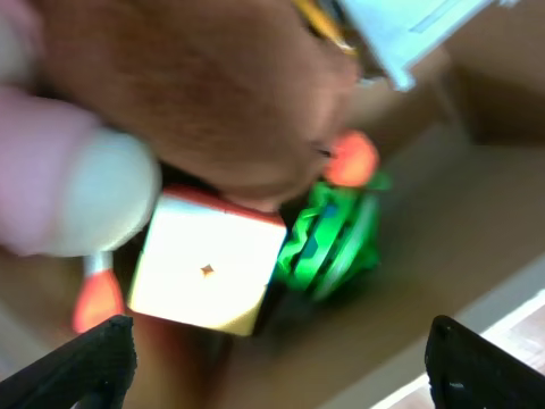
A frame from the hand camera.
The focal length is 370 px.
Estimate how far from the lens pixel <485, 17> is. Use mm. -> 141 mm
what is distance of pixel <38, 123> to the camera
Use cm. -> 10.1 cm
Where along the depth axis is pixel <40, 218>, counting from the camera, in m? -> 0.104 m
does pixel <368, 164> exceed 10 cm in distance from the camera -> Yes
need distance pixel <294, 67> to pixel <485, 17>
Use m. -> 0.091 m
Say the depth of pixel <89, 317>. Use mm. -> 122 mm
